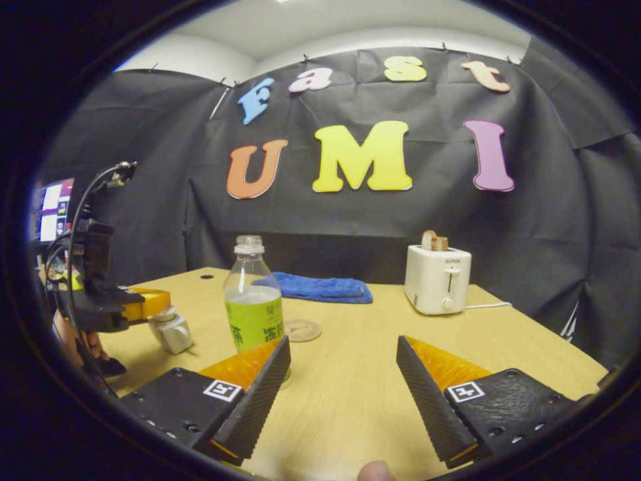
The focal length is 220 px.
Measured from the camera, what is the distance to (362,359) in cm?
27.8

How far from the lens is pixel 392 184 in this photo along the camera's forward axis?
2.202ft

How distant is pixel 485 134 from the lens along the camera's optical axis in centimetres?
48.5

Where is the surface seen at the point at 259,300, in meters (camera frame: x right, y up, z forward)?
(-0.060, -0.064, 0.192)

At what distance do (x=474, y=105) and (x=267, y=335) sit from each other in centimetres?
102.4

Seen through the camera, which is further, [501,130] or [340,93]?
[340,93]

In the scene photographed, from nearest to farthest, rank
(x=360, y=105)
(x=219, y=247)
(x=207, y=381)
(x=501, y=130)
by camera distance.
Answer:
(x=207, y=381) < (x=501, y=130) < (x=360, y=105) < (x=219, y=247)

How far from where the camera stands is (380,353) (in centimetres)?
29.3

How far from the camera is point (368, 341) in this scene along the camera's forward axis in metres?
0.339

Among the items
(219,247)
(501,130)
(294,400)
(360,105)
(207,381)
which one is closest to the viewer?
(207,381)

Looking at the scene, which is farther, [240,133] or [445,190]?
[240,133]

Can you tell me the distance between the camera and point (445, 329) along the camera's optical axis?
1.109 feet

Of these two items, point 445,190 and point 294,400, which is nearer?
point 294,400

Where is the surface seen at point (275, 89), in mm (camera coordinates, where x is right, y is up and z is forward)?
(-310, 1015, 960)

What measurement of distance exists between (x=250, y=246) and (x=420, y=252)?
396 mm

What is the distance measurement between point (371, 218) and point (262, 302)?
575 millimetres

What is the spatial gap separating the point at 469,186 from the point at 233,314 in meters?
0.708

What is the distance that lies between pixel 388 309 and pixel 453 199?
433mm

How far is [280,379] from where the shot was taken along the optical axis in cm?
10.6

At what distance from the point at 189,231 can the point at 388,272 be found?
108.0cm

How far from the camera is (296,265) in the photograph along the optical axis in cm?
80.9

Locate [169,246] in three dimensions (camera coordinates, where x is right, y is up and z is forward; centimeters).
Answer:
(-85.3, -3.2, 98.1)

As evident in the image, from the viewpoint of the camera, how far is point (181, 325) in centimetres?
25.8
